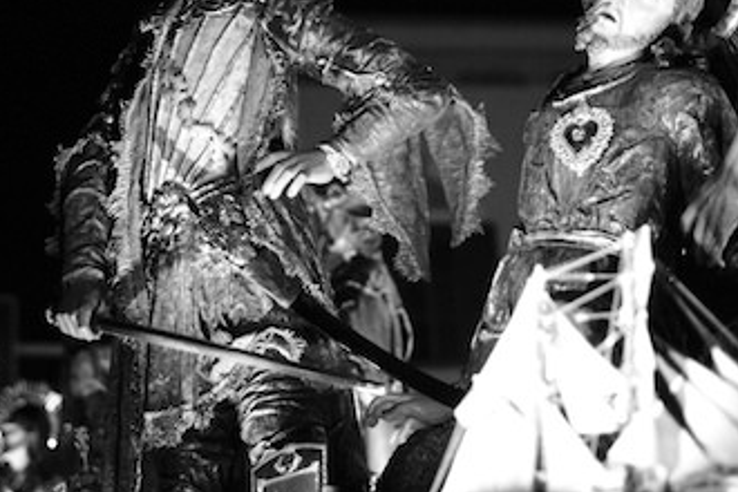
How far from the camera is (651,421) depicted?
6.04 m

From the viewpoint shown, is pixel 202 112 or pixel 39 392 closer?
pixel 202 112

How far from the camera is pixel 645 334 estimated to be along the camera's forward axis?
20.6 ft

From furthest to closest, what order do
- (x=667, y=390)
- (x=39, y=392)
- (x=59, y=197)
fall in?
(x=39, y=392) → (x=59, y=197) → (x=667, y=390)

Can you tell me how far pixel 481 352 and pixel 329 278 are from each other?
1691mm

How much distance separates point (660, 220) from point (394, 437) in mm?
1753

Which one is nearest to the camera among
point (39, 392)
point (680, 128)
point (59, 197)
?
point (680, 128)

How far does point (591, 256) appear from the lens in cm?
675

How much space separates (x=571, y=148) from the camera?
297 inches

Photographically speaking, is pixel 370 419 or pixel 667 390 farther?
pixel 370 419

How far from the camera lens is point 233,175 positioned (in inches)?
333

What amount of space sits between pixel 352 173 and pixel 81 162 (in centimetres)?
129

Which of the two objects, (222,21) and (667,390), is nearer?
(667,390)

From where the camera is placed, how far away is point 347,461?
814 cm

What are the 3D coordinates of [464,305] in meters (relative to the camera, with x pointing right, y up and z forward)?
(0.58, -0.36, 12.72)

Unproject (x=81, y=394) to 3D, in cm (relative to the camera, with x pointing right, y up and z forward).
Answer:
(-179, -93, 1285)

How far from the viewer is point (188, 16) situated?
8714mm

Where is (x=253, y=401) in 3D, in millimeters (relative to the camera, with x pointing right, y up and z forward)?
(-444, -600, 8000)

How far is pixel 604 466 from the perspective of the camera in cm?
626

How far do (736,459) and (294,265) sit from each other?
2789mm

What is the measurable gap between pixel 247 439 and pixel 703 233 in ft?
6.64

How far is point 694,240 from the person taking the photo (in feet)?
23.3
